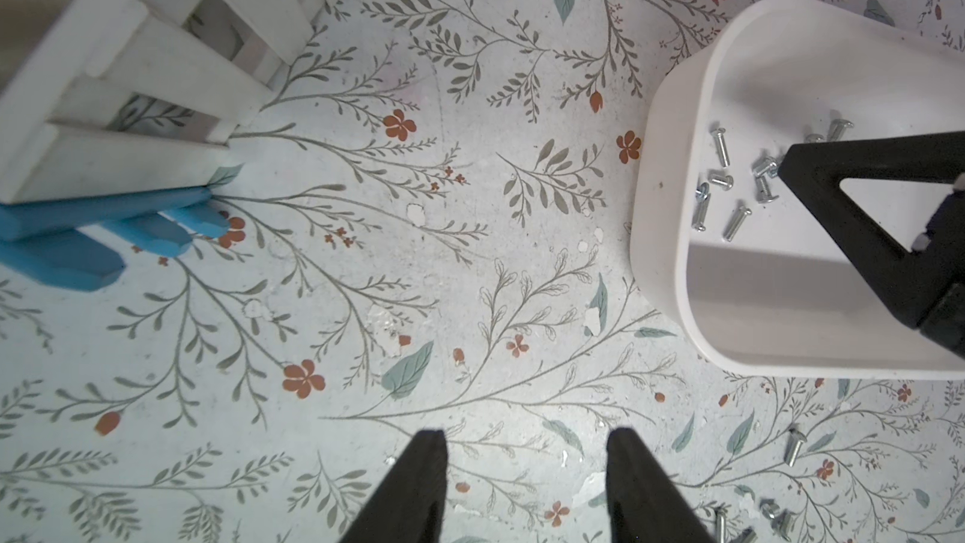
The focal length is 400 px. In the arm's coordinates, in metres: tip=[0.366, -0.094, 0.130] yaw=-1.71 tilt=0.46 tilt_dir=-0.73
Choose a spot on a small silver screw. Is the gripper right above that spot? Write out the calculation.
Small silver screw: pixel (719, 130)
Spot straight below the gripper: (471, 302)
Offset right in the image ≈ 0.148 m
Offset up in the image ≈ 0.088 m
Image right, in the arm's axes = (cos(yaw), sin(yaw)) = (cos(-1.71), sin(-1.71)) = (-0.139, -0.990)
Image up, in the arm's axes = (-sin(yaw), cos(yaw)) = (0.990, -0.139)
Move = offset right × image right + offset up × image up = 0.148 × (-0.139, -0.990) + 0.088 × (0.990, -0.139) = (0.067, -0.159) m
Goal = tip + move = (0.366, -0.094) + (0.067, -0.159) = (0.433, -0.253) m
Length of the move = √(0.067² + (-0.159)²) = 0.173 m
Lined up (within 0.02 m)? 0.173 ≥ 0.02, so no
